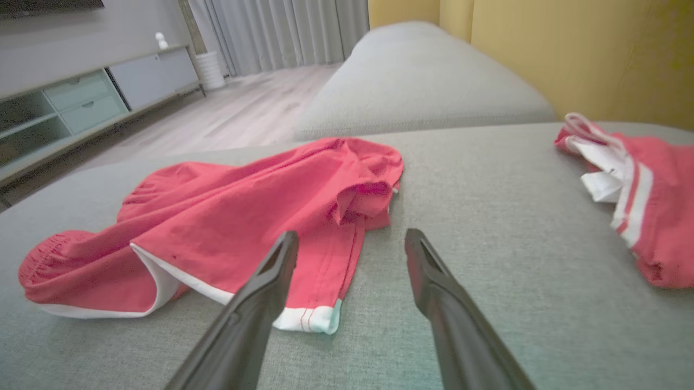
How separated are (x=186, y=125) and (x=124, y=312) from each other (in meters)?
2.28

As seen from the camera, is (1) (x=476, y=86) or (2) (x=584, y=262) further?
(1) (x=476, y=86)

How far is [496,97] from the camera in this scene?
1.705 feet

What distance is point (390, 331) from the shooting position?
0.497 ft

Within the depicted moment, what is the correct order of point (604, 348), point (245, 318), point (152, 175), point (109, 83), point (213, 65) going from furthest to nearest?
point (213, 65) > point (109, 83) > point (152, 175) > point (604, 348) > point (245, 318)

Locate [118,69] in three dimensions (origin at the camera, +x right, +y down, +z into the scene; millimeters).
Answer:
(-1667, -1079, 1868)

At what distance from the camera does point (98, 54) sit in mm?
2014

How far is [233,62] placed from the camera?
353.7 centimetres

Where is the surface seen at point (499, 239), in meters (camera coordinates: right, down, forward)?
(0.108, 0.016, 0.189)

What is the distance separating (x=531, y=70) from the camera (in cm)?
64.7

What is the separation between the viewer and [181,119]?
2219 mm

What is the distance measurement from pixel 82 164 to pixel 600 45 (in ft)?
8.30

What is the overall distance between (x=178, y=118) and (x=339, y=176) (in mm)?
2607

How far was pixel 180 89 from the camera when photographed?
2.45 meters

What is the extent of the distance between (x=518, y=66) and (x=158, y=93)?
8.635ft

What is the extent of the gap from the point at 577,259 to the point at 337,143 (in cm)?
20.0

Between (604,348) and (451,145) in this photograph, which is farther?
(451,145)

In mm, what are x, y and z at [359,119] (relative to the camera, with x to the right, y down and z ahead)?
(25, -201, 553)

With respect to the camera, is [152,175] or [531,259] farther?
[152,175]

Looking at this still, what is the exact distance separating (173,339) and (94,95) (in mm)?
2407

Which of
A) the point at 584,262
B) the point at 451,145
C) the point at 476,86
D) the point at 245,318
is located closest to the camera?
the point at 245,318

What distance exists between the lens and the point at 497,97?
20.45 inches

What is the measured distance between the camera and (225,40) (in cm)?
337.9
